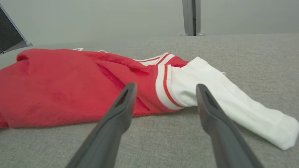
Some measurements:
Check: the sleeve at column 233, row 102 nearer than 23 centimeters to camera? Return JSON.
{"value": true}

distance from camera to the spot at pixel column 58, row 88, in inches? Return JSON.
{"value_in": 8.1}

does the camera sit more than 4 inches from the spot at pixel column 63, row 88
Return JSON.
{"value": true}

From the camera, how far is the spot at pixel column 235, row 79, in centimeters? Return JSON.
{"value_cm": 17.7}

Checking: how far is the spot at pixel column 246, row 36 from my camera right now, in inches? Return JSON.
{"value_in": 10.8}

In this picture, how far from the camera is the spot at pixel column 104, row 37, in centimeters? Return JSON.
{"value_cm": 76.2}

